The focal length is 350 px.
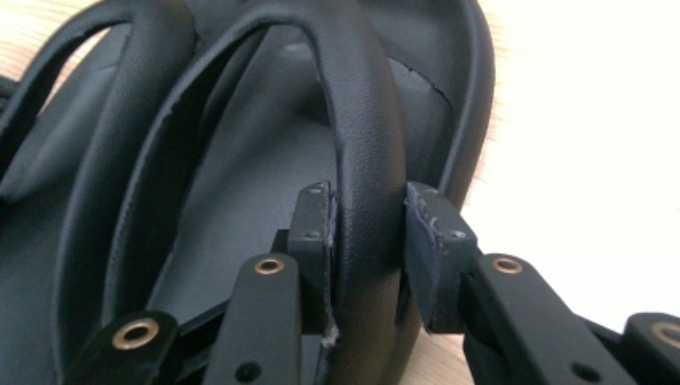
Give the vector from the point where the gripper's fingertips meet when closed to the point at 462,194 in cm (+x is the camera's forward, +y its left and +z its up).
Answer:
(1.5, -3.6, 0.6)

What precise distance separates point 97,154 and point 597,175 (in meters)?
0.188

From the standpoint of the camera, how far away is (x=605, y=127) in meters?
0.136

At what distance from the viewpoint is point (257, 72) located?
0.185 meters

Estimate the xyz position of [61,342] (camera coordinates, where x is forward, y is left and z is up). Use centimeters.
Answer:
(13.9, 11.1, -6.0)

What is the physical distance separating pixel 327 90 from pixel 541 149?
96mm

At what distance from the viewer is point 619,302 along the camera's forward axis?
0.374 feet

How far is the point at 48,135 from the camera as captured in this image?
199 mm

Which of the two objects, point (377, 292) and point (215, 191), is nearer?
point (377, 292)

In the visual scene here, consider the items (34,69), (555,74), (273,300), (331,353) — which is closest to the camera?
(273,300)

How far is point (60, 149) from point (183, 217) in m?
0.094

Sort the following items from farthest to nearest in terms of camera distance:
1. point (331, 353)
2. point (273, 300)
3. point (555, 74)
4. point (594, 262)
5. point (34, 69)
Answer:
1. point (34, 69)
2. point (555, 74)
3. point (594, 262)
4. point (331, 353)
5. point (273, 300)

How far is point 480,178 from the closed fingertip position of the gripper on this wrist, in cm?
5.7

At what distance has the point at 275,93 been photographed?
0.179 meters

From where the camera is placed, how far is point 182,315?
16.0cm

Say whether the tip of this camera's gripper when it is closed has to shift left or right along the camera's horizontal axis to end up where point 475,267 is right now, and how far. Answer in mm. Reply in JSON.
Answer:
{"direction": "right", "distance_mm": 19}

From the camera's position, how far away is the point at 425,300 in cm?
7.7

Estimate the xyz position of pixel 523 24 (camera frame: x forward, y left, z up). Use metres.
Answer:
(0.163, -0.087, 0.079)

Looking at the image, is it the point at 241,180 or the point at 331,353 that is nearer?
the point at 331,353

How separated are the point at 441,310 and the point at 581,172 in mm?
97

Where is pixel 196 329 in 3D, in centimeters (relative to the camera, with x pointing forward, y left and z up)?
(6.3, 2.6, -2.5)

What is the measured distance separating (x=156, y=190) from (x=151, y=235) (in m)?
0.022

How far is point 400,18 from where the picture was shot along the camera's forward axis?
0.165 m

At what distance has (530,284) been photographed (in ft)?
0.208

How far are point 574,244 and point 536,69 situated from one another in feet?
0.256

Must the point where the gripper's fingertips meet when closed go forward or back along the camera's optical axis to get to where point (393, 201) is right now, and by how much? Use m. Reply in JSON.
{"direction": "back", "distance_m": 0.021}

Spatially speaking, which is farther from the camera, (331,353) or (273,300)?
(331,353)
